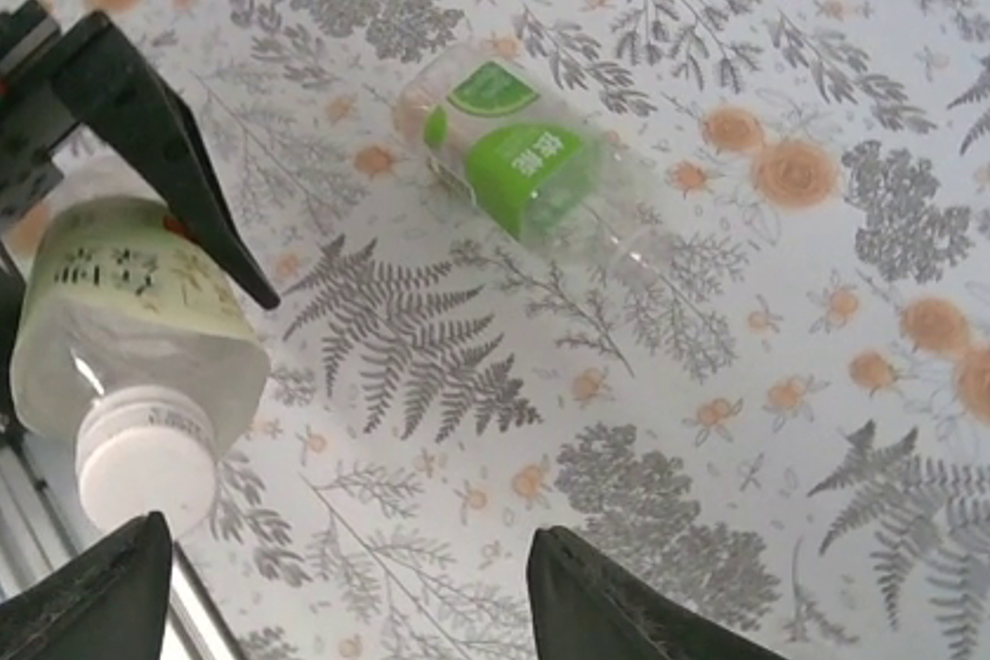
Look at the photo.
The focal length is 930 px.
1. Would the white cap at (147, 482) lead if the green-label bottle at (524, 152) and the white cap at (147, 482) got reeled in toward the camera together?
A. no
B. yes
B
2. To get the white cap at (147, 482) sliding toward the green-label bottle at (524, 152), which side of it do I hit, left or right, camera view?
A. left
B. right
A
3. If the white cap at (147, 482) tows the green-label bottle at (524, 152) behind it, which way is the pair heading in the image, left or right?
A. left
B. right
A
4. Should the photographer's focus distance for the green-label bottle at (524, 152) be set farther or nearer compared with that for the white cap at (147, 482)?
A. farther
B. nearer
A
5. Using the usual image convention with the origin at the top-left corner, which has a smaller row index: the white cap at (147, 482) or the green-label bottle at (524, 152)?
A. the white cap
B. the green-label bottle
B
